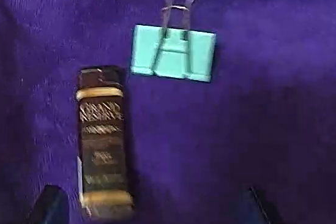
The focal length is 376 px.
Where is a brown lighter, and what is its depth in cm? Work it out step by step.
Pixel: (103, 144)
Endpoints: (78, 145), (126, 142)
Size in pixels = √((126 − 78)² + (145 − 142)²) = 48 px
Actual size ≈ 2.2 cm
Distance from the camera = focal length × actual size / size in pixels = 376 × 2.2 / 48 = 17.2 cm
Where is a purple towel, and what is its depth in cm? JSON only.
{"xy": [283, 137], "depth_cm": 18.6}
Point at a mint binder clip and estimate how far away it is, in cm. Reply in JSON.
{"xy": [173, 51], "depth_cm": 19.5}
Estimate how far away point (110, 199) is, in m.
0.15
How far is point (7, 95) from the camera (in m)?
0.17
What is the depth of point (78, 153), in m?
0.17
